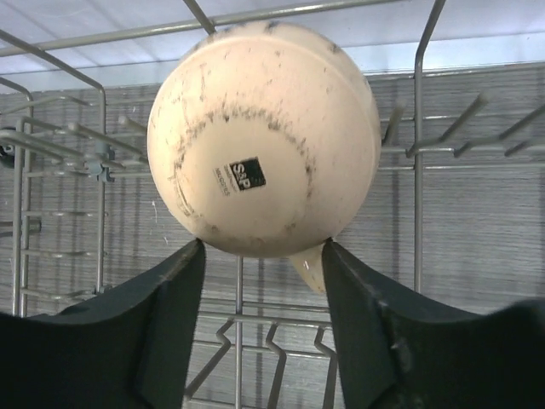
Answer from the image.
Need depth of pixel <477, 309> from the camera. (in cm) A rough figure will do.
21cm, roughly.
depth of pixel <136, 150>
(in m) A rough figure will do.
The camera is 0.27m from pixel <136, 150>.
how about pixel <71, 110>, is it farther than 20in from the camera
no
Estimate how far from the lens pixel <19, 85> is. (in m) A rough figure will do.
0.31m, roughly.
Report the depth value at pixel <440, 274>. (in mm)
Close to 217mm.
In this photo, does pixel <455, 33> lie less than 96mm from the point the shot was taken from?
no
